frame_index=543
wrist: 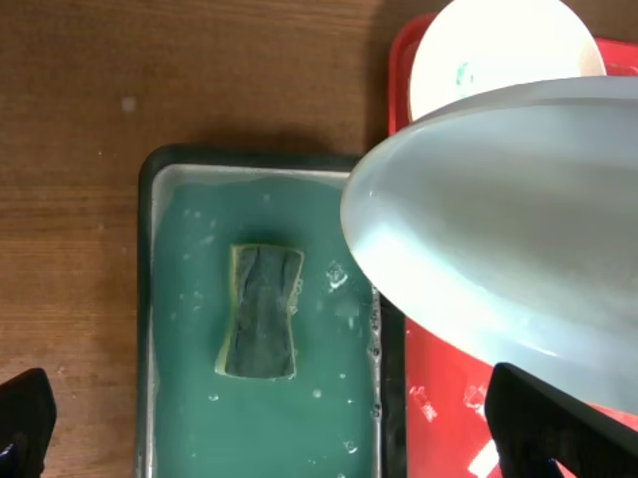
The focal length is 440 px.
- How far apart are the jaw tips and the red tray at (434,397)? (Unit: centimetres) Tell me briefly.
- 30.8 cm.
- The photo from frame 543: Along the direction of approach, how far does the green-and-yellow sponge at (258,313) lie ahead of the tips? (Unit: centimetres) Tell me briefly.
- The green-and-yellow sponge at (258,313) is 16.9 cm ahead.
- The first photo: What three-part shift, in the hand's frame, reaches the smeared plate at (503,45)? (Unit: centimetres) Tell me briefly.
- Move 20.4 cm right, 5.3 cm up and 35.4 cm forward.
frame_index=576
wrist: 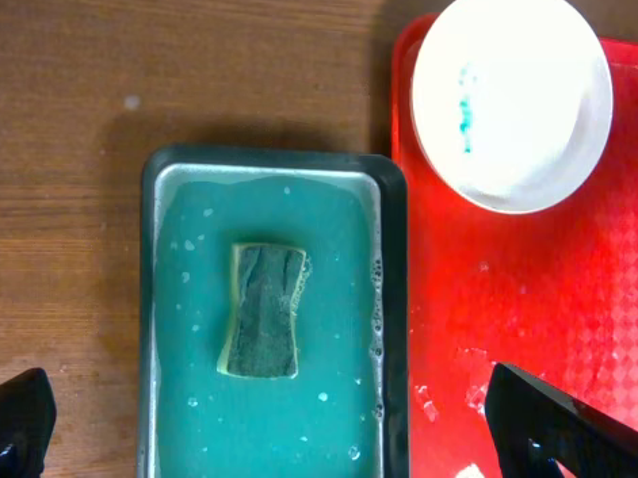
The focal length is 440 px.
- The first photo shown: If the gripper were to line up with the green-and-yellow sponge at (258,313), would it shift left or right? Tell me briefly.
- Left, judging by the image.
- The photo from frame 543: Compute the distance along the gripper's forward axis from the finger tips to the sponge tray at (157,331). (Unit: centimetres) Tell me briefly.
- 17.9 cm along the approach axis.
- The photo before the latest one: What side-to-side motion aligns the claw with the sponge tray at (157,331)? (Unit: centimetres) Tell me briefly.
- It's 8.2 cm left.
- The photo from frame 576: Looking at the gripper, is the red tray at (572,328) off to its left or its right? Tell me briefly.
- Right, no doubt.
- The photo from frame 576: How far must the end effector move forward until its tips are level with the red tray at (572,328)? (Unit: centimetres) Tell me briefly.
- 24.3 cm forward.
